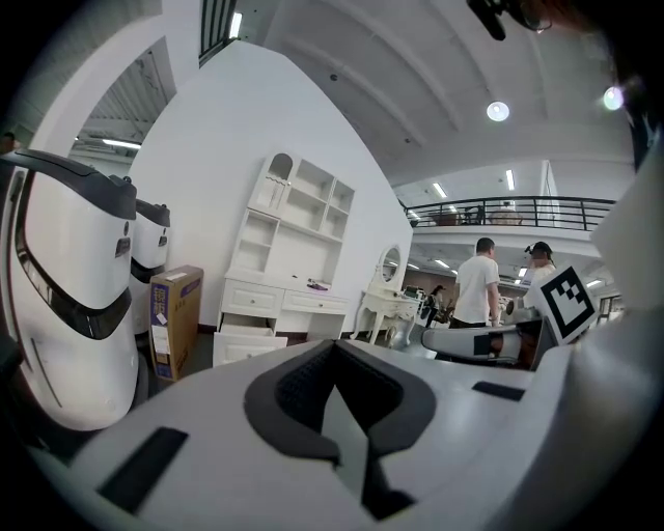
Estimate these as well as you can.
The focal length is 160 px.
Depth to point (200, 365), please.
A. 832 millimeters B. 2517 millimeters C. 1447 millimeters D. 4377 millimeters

A

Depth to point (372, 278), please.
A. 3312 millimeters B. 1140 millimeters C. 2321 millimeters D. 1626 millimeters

C

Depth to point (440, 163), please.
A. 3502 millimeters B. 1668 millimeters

A

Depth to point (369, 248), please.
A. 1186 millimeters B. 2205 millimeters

B

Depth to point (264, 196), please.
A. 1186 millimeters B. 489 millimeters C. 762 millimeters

A

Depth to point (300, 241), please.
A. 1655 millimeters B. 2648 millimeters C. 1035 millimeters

A

